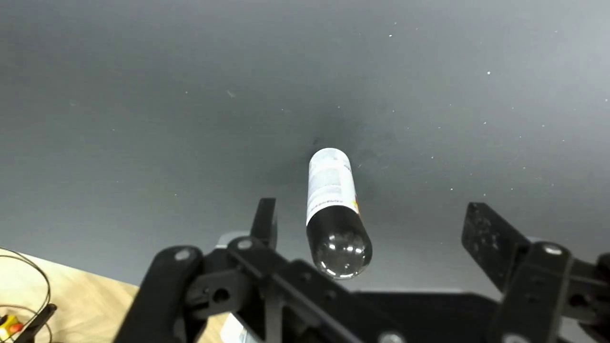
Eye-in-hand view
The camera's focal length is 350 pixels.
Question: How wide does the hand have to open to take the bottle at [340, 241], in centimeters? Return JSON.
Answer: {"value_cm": 5.1}

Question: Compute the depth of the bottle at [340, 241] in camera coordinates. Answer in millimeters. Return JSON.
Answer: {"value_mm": 292}

